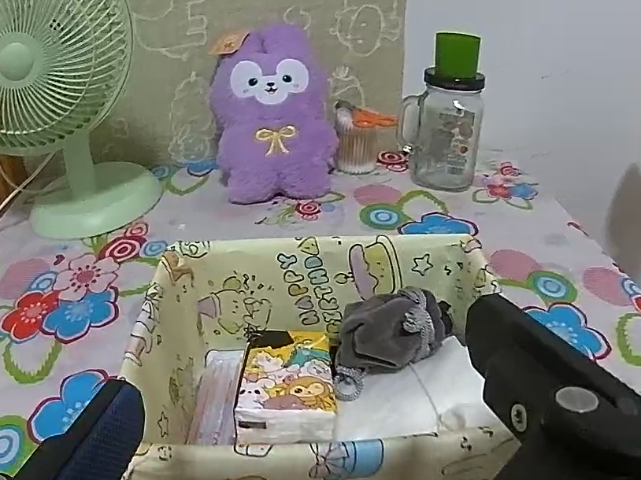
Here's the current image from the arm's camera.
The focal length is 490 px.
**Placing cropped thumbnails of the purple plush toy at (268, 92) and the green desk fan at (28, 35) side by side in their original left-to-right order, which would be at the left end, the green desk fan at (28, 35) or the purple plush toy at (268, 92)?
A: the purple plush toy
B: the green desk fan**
B

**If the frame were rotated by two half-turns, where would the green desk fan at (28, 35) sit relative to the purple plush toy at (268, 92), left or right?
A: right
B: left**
B

